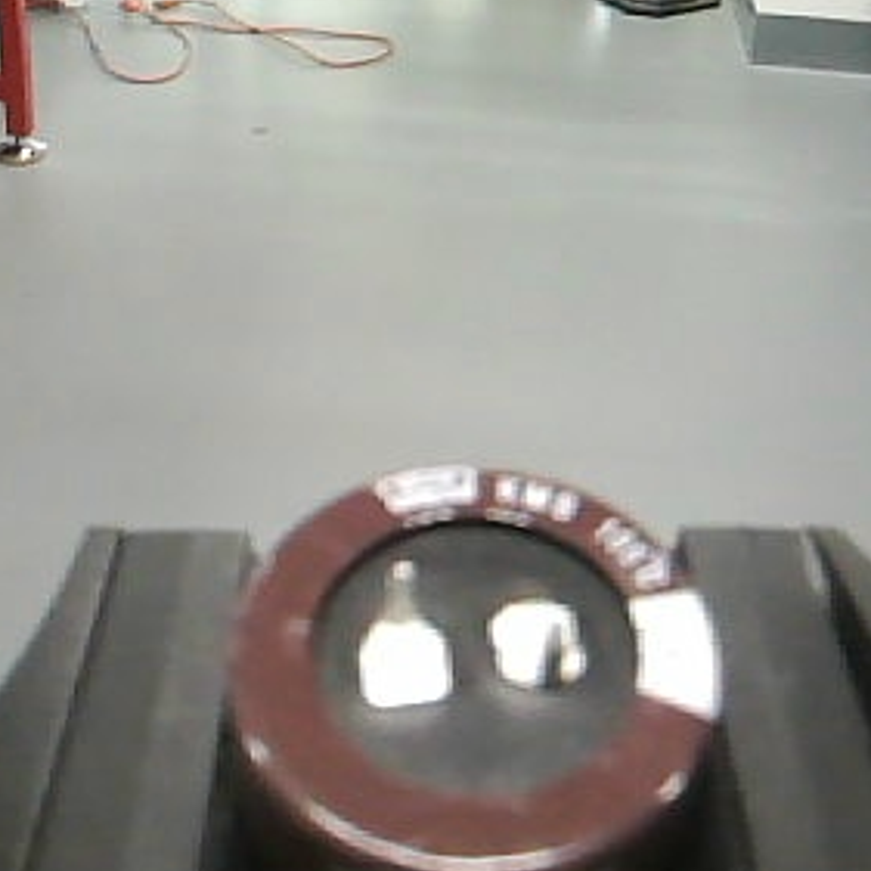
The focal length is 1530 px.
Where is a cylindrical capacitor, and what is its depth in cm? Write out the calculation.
Location: (472, 677)
Edges: (240, 740), (708, 740)
Size in the image = 708 − 240 = 468 px
Physical size ≈ 2.8 cm
Depth = focal length × physical size / size in the image = 1530 × 2.8 / 468 = 9.2 cm
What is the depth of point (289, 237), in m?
2.32
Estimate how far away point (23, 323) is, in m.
2.09
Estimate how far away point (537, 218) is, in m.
2.43
